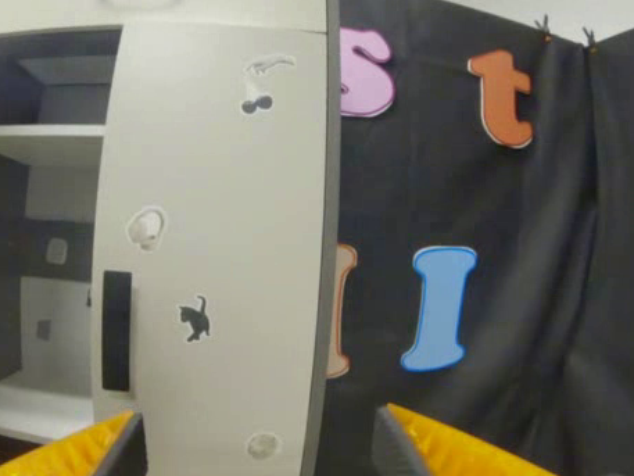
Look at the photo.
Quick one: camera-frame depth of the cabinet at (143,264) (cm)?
46.4 cm or so.
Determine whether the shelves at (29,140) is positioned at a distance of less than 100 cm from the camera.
Yes.
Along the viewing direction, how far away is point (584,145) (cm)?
I'd say 103.1 cm.
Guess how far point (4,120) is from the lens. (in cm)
I'd say 54.2 cm.
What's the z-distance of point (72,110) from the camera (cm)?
Close to 68.7 cm.
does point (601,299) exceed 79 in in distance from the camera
No.
